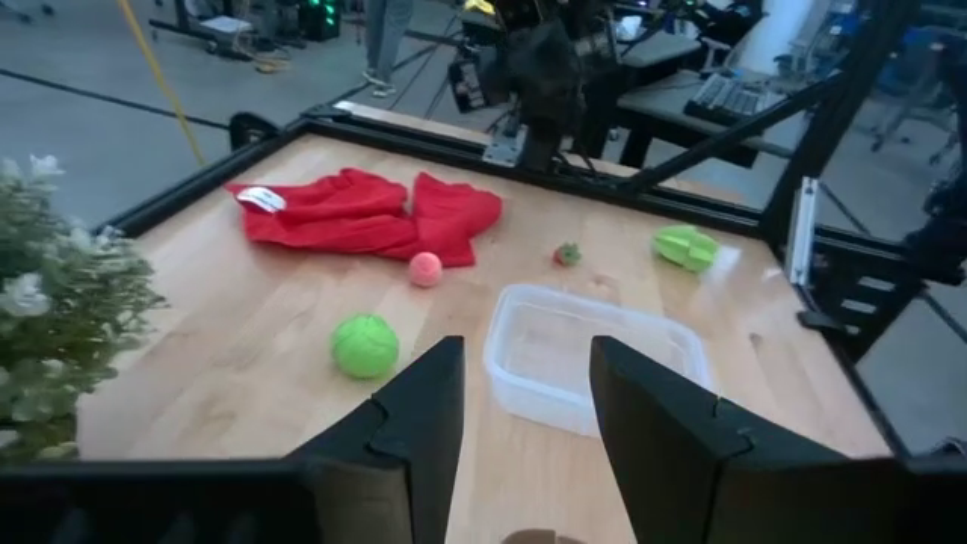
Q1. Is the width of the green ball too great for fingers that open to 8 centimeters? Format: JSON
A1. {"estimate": false}

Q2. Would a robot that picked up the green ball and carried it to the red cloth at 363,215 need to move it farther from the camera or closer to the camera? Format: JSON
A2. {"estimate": "farther"}

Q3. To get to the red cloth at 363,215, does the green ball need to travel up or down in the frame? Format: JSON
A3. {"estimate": "up"}

